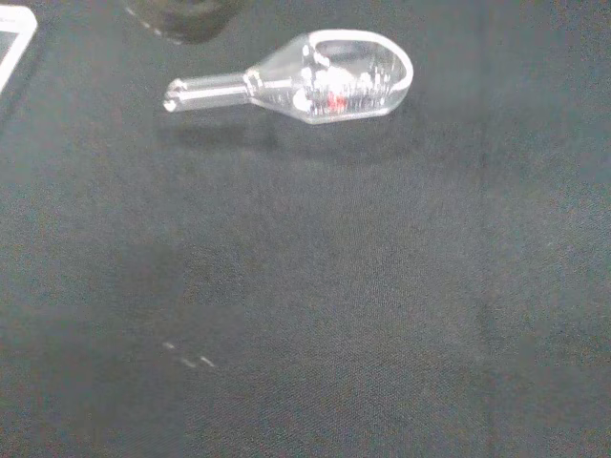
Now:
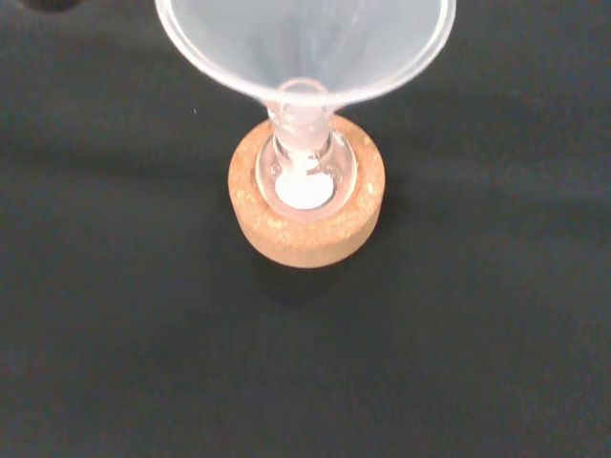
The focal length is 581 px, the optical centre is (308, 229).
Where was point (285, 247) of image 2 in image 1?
out of view
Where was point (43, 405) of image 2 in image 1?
out of view
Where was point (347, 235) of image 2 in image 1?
out of view
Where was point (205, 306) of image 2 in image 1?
out of view
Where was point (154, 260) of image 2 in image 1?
out of view
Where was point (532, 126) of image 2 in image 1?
[178, 411]
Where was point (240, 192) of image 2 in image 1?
out of view
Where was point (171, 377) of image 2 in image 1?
out of view
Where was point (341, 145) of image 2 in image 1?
out of view
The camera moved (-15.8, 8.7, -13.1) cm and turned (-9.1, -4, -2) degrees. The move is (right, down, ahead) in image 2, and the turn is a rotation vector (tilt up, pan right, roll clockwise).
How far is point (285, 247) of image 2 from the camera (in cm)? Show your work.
In image 1: out of view, so can't triangulate
Depth: about 28.8 cm
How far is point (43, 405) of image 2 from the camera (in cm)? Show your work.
In image 1: out of view, so can't triangulate
Depth: about 27.8 cm
